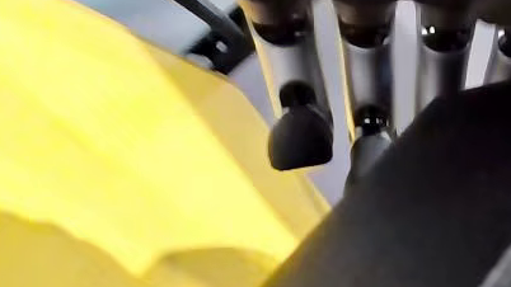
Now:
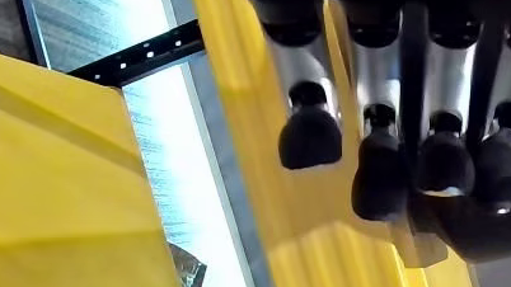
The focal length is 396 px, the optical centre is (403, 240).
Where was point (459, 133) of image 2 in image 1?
moved
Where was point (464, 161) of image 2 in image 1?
moved
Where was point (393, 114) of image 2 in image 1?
moved
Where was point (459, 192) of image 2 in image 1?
moved
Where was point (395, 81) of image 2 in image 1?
moved
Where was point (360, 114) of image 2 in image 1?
on the gripper
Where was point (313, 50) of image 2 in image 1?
on the gripper
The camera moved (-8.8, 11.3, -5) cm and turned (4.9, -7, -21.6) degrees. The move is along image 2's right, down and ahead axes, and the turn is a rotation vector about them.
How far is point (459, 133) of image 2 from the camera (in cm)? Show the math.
In image 1: it moved, so can't triangulate
Depth ≈ 10.4 cm
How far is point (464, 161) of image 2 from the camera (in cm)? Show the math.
In image 1: it moved, so can't triangulate
Depth ≈ 10.0 cm
